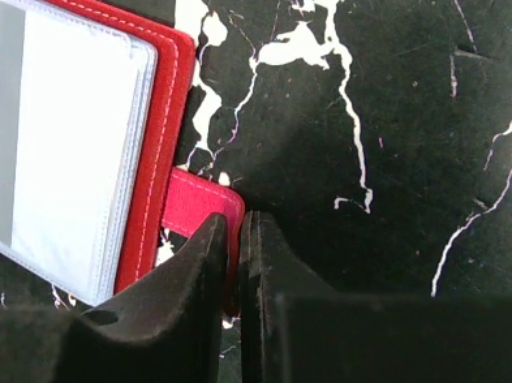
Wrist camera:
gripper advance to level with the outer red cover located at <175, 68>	1.2 inches.
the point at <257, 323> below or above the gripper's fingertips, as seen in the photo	Below.
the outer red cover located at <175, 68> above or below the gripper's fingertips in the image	Above.
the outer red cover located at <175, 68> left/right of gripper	Left.
